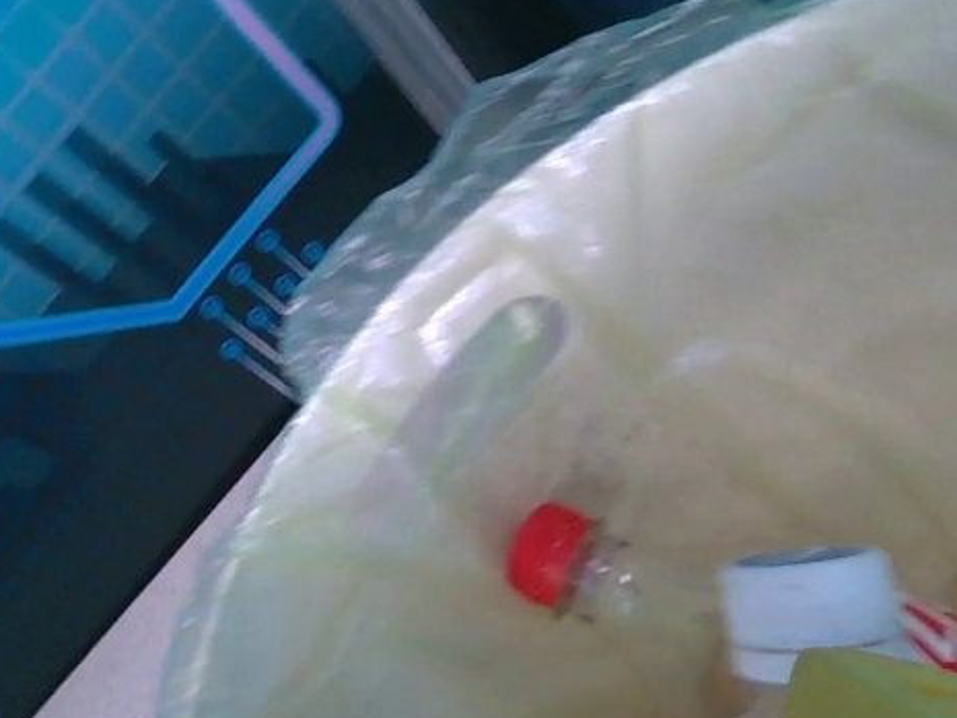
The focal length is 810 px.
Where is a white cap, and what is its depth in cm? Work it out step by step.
Location: (799, 612)
Edges: (726, 627), (901, 599)
Size in pixels = sqrt((901 - 726)^2 + (627 - 599)^2) = 177 px
True size ≈ 3.3 cm
Distance = focal length * true size / size in pixels = 810 * 3.3 / 177 = 15.1 cm
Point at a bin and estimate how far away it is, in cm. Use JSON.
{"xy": [387, 570], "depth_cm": 21.5}
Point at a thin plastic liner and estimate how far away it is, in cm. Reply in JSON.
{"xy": [387, 282], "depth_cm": 20.3}
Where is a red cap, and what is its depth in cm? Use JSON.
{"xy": [548, 554], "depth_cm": 23.4}
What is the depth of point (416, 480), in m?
0.219
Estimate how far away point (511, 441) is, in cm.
23.3
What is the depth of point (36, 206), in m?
0.585
